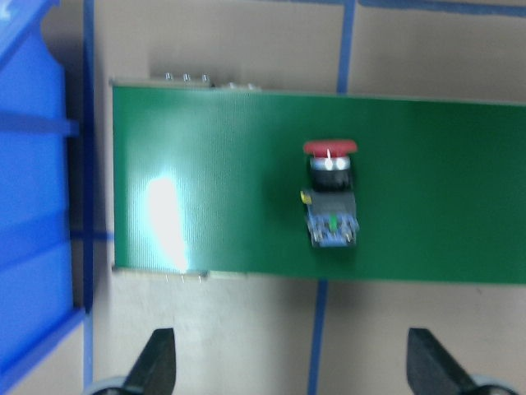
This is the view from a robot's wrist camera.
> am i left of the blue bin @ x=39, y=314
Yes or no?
No.
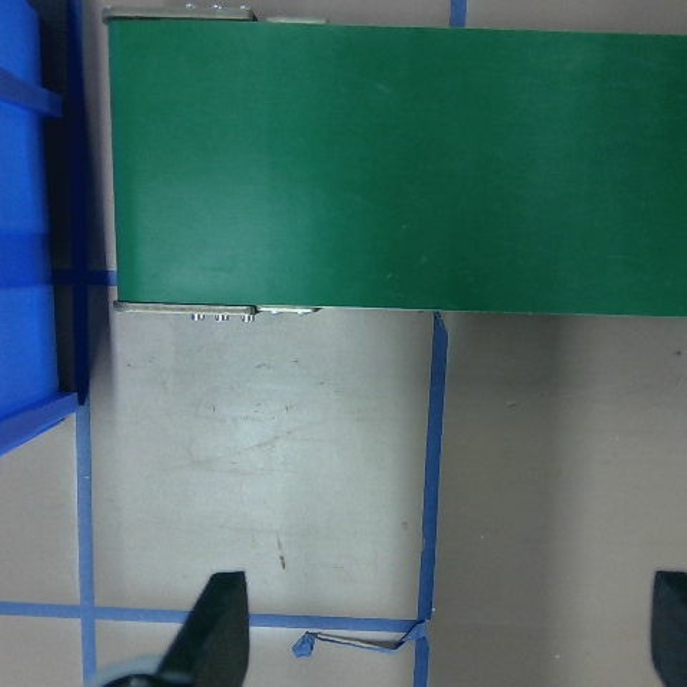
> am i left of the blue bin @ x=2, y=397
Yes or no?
No.
